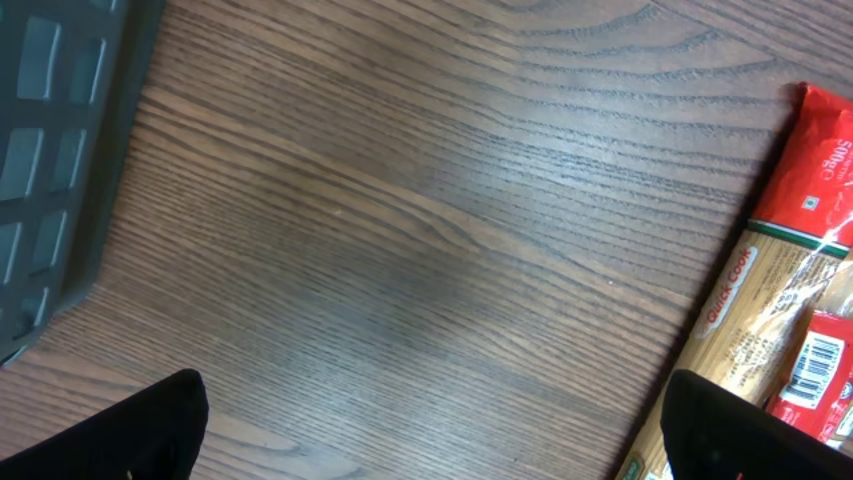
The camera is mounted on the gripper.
Which direction, right or left, takes the gripper closer to the white printed label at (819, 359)? Right.
Would the red packet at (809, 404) be close enough for the gripper if its fingertips can move just 0.5 meters? Return a boolean. True
Up or down in the image: which way must the package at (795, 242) move to reach the red packet? Down.
Express, in the camera's frame, the shift needed to bring the white printed label at (819, 359) to the location of the package at (795, 242): left/right, up/down, forward/back. 0.002 meters left; 0.051 meters up; 0.010 meters forward.
